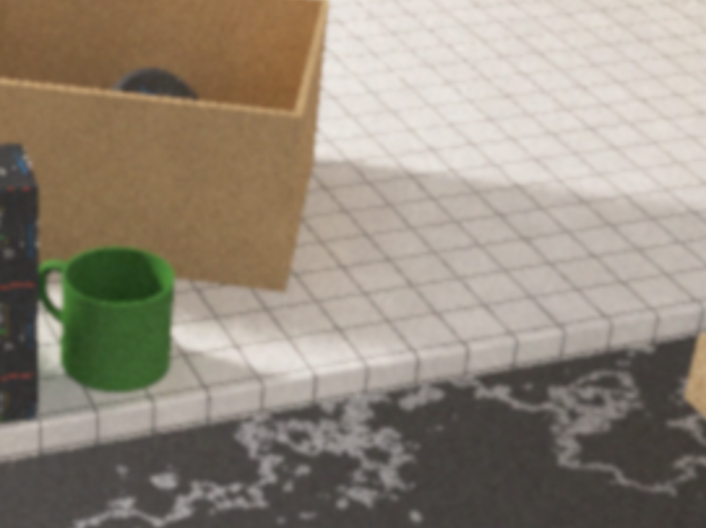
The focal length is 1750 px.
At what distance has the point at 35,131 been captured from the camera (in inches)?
57.40

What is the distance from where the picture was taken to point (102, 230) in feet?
4.927

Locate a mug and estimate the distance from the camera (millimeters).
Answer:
(108, 331), 1335 millimeters

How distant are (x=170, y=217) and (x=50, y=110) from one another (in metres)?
0.138

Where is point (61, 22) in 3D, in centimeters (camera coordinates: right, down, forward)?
(-28.3, -23.6, 168.2)

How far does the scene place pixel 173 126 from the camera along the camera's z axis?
1.446m

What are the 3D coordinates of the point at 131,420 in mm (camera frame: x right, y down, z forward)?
(-172, 122, 1356)

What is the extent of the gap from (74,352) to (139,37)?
1.431 feet

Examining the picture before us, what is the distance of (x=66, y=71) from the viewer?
1.708 meters

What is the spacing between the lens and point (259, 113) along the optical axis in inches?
56.46

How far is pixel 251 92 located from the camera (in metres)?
1.705

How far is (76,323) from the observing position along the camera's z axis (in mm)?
1343

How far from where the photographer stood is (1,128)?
1.459m
